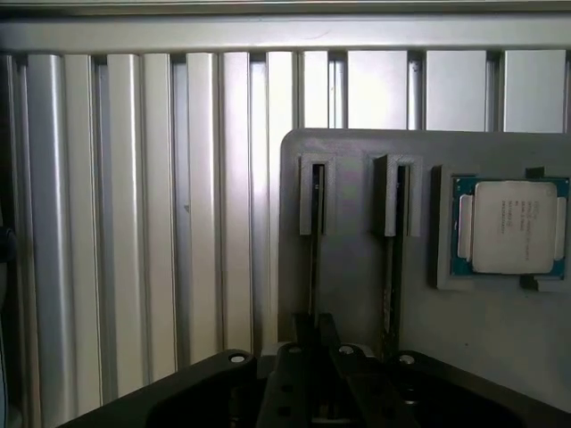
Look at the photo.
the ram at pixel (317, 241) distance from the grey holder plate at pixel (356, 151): 47 millimetres
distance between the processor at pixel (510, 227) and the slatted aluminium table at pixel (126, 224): 184 millimetres
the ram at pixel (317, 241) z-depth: 159 millimetres
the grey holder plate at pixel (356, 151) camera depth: 166 millimetres
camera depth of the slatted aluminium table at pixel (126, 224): 182 millimetres
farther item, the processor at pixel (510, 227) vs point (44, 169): point (44, 169)
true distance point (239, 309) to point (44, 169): 125 millimetres
